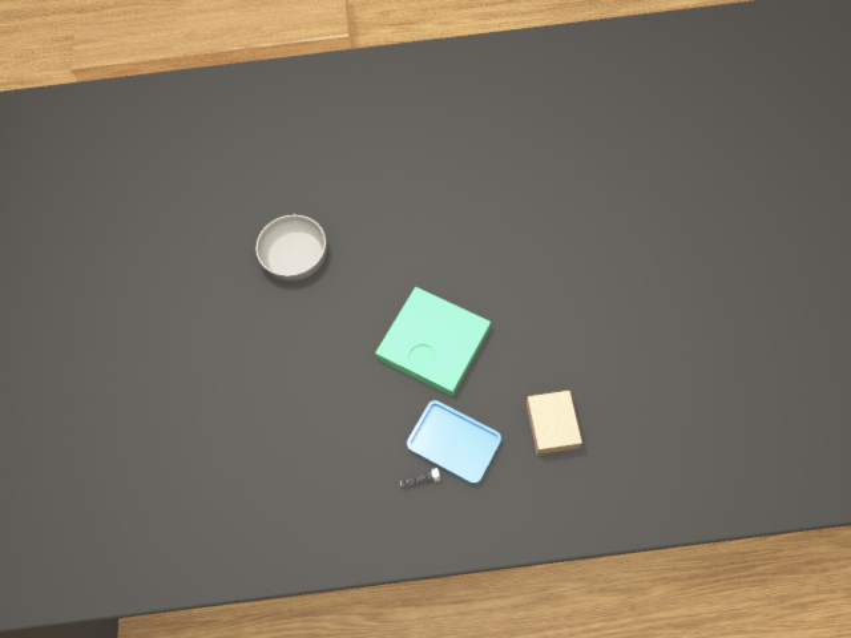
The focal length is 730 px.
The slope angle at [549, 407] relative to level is 0°.
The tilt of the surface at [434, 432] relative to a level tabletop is 0°.
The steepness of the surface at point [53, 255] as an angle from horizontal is 0°.
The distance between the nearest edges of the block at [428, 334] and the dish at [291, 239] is 6 inches.
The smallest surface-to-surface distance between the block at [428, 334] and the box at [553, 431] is 4 inches.
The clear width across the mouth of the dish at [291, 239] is 4 inches.
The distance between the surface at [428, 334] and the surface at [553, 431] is 9 inches.
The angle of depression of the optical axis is 65°.
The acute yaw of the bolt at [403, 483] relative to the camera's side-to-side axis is 15°.
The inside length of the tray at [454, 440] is 4 inches.
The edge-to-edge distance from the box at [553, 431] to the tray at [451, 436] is 2 inches.
